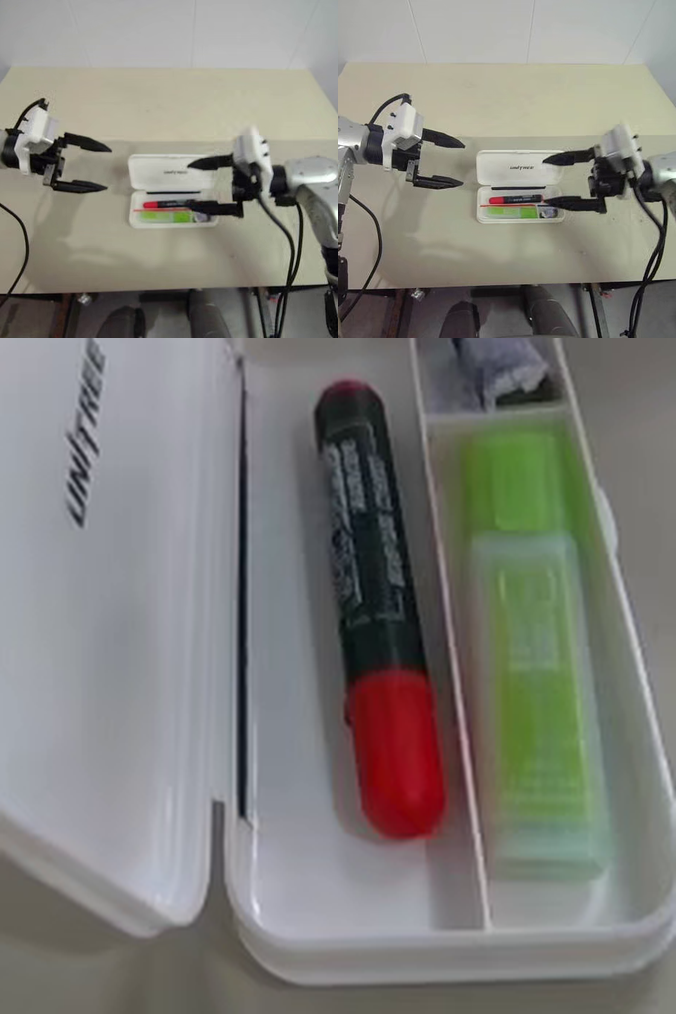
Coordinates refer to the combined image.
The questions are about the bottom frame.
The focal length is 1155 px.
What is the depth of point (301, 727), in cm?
24.7
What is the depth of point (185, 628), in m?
0.24
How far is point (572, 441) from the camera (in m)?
0.27
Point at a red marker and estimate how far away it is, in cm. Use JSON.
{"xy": [374, 601], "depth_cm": 25.0}
